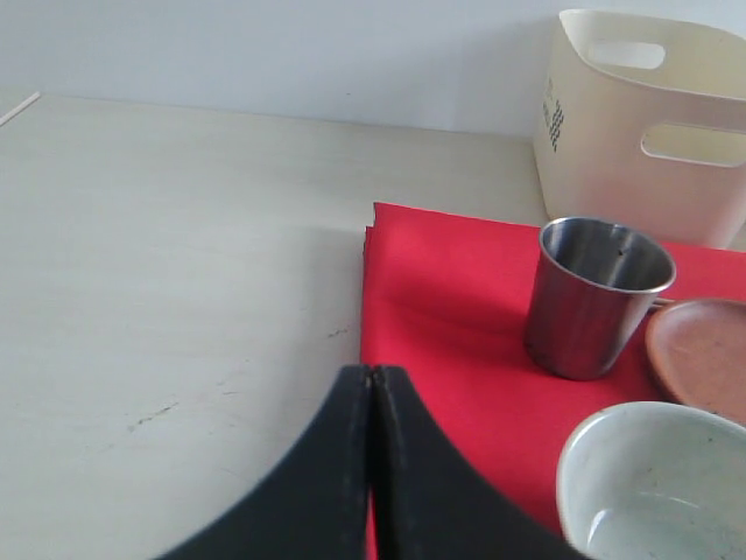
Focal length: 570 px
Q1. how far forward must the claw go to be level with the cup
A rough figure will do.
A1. 0.19 m.

